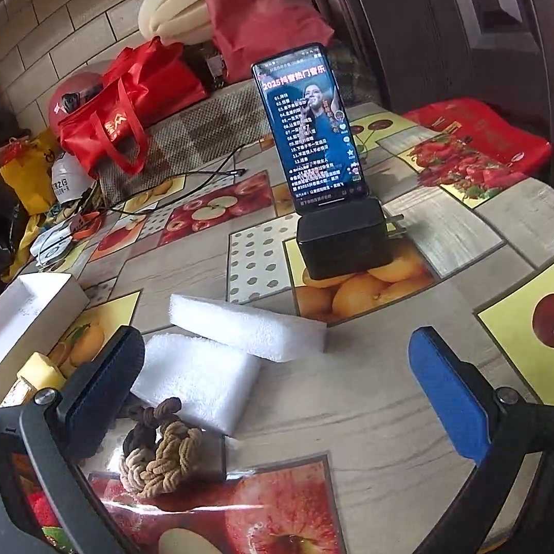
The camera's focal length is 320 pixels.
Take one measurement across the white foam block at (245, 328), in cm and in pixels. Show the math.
Physical span ≈ 2.3 cm
Endpoints: (241, 349), (251, 306)
Apparent span = √((251 - 241)² + (349 - 306)²) = 44 px
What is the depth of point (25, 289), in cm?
43.4
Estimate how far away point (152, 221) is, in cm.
48.3
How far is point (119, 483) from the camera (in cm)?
13.3
